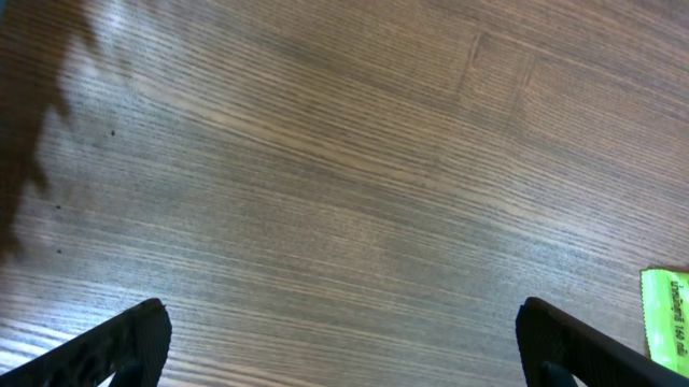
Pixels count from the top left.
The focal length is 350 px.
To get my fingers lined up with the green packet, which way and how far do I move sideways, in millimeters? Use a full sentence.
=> Centering the tool tip on the green packet calls for a sideways translation of 206 mm to the right.
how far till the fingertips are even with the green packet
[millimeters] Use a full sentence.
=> In the pointing direction, the distance still to close between the jaws and the green packet is 105 mm.
